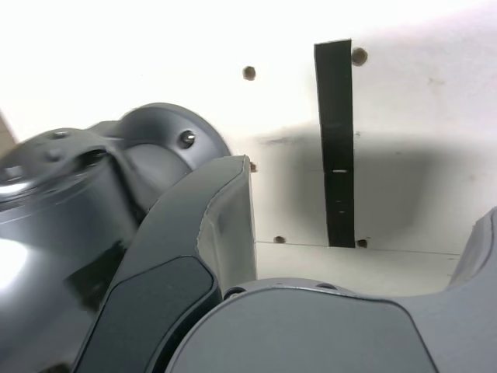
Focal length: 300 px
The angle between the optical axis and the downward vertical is 36 deg.
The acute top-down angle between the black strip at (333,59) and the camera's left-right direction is 79 deg.
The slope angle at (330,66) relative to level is 0 deg.
